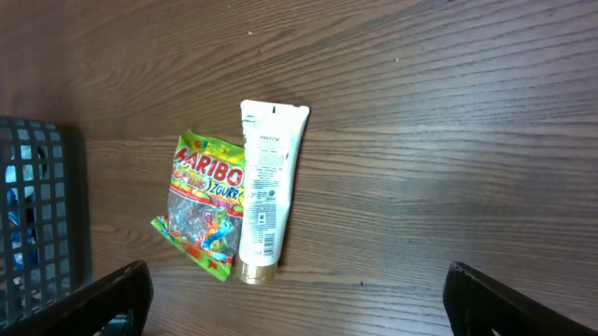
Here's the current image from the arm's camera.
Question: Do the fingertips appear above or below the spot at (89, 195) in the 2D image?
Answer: Below.

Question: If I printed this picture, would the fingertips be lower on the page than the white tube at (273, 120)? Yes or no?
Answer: Yes.

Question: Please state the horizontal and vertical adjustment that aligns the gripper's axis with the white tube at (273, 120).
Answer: Left 2.8 cm, down 2.5 cm.

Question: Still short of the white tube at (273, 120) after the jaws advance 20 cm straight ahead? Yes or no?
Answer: Yes.

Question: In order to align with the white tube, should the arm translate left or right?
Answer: Left.

